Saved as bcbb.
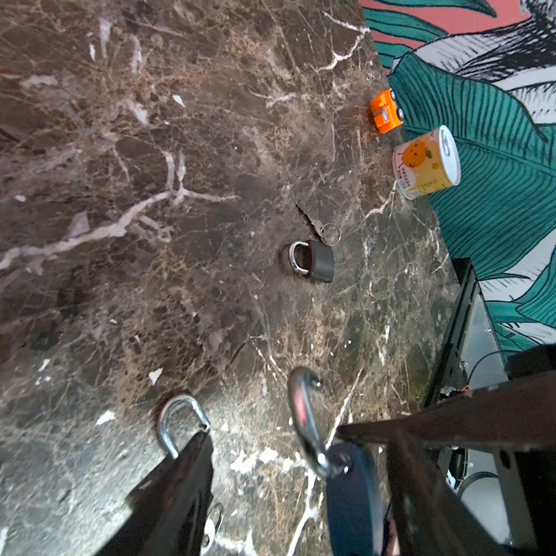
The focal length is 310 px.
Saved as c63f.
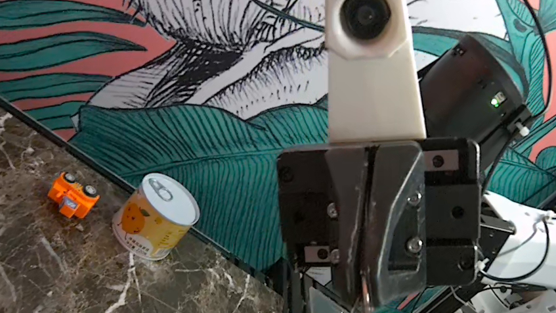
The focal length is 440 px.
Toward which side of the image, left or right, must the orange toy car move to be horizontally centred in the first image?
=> left
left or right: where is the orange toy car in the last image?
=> left
